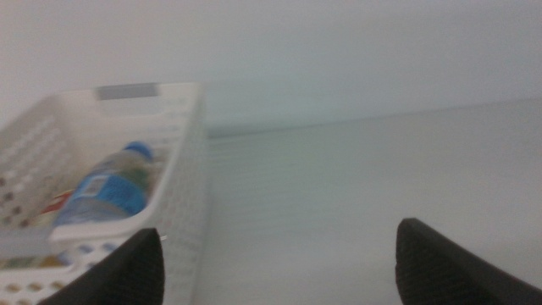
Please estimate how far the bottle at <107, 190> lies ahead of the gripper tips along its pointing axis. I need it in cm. Something like 20.5 centimetres.
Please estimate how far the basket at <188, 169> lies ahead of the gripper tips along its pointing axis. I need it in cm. Something like 21.5 centimetres.
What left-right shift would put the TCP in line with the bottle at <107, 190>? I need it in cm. Estimate: 14.7 centimetres left.
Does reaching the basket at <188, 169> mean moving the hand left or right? I'm going with left.
